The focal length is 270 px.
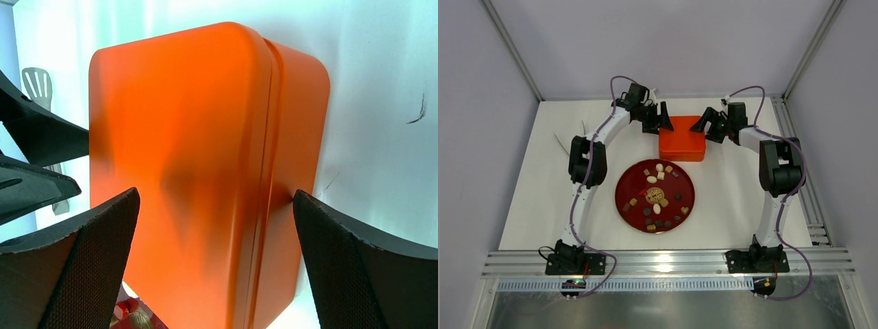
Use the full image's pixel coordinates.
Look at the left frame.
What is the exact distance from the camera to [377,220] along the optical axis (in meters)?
0.146

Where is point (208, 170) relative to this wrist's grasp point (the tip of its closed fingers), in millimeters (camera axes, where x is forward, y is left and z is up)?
(-16, 3, 15)

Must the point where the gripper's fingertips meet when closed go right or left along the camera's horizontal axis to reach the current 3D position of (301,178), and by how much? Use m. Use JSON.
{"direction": "right", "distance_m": 0.049}

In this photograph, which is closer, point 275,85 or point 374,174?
point 275,85

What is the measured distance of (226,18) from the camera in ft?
0.658

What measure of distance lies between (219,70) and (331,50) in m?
0.075

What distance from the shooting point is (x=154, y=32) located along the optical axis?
0.861ft

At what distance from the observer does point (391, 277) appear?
0.064m

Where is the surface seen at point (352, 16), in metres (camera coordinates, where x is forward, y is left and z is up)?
(0.143, -0.072, 0.080)

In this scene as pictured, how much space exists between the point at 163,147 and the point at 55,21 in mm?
436

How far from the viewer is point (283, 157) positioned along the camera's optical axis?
13.3cm

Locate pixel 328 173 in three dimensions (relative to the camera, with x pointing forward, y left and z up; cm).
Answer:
(16.2, -6.6, -0.6)

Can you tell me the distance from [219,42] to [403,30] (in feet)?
0.297

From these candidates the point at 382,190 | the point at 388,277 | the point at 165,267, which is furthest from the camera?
the point at 165,267

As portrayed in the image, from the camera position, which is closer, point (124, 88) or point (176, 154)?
point (176, 154)

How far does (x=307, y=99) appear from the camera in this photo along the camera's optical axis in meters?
0.138

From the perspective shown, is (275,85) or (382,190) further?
(382,190)

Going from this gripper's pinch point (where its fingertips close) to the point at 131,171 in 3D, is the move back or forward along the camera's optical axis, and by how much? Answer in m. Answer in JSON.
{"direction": "forward", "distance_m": 0.039}

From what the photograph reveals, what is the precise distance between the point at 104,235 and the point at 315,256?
0.087 m

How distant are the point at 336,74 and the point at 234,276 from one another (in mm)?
123

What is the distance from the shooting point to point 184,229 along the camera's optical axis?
0.499ft

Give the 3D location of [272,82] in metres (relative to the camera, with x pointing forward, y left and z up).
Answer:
(0.116, -0.023, 0.035)

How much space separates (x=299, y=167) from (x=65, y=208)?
0.504 m

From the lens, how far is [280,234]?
0.149 metres

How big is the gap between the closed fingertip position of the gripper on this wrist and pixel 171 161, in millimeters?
32

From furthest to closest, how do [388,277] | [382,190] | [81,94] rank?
[81,94] > [382,190] > [388,277]

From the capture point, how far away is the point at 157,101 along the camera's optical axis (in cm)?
15.8
